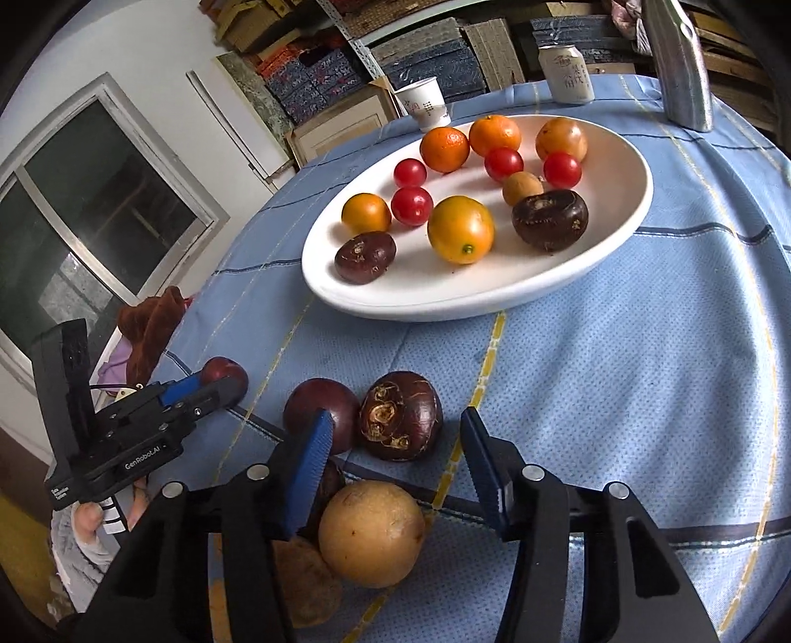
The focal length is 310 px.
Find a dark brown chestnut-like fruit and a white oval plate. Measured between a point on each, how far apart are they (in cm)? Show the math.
Dark brown chestnut-like fruit: at (399, 427), depth ≈ 11.8 cm
White oval plate: at (418, 289), depth ≈ 17.4 cm
Difference in the image plane ≈ 6.5 cm
Depth difference = 17.4 − 11.8 = 5.6 cm
Straight-line distance = √(difference in the image plane² + depth difference²) = √(6.5² + 5.6²) = 8.6 cm
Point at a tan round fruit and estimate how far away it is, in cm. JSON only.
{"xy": [372, 530], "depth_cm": 8.9}
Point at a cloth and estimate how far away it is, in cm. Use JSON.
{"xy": [646, 374], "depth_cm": 9.5}
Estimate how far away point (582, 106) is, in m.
0.26
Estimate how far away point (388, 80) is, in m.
0.95
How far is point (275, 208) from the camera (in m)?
0.50
